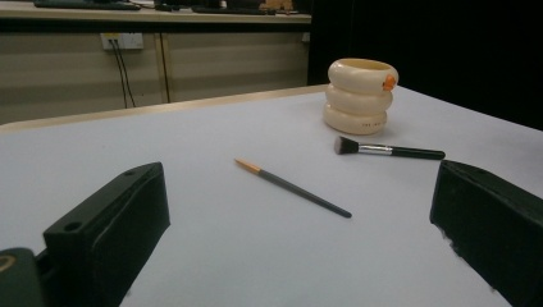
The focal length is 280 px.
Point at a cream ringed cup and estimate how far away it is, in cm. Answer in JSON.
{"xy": [360, 96], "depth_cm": 39.7}
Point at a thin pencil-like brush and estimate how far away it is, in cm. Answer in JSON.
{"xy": [292, 187], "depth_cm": 29.5}
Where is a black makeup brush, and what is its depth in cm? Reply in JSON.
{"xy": [387, 150], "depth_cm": 37.4}
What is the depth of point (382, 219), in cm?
26.7
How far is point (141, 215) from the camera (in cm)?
7.5
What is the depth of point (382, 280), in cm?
20.7
